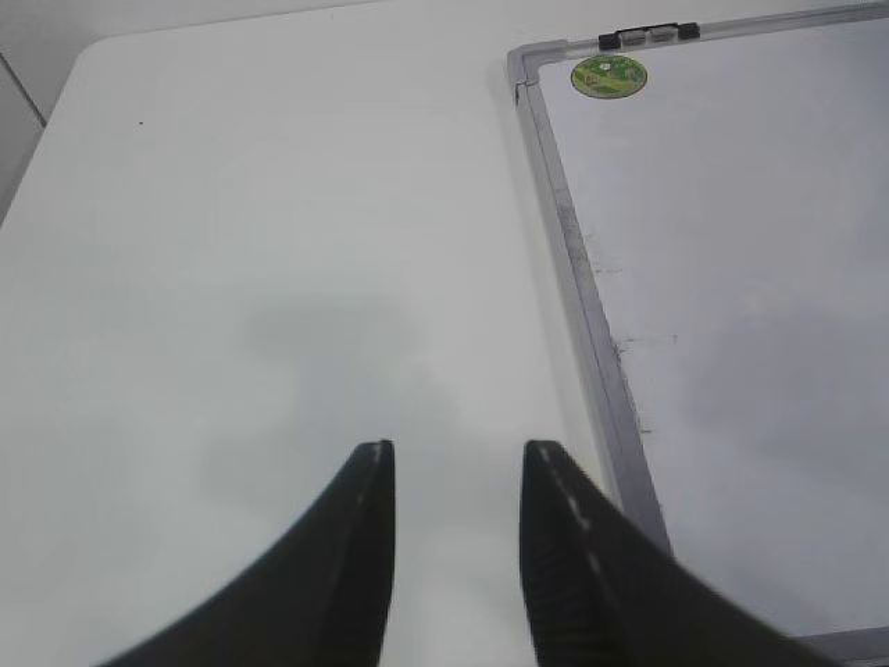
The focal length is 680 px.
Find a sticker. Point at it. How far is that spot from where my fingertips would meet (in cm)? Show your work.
Where the fingertips would meet: pixel (459, 512), depth ≈ 12.0 cm
Sticker: pixel (606, 77), depth ≈ 53.9 cm
Forward = object depth - fingertip depth = 53.9 - 12.0 = 41.9 cm
Right of the fingertips ≈ 12.4 cm
Down from the fingertips ≈ -21.9 cm
Total distance = √(forward² + right² + down²) = √(41.9² + 12.4² + (-21.9)²) = 48.9 cm
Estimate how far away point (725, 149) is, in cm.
47.8
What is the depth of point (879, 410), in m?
0.351
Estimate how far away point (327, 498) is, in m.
0.096
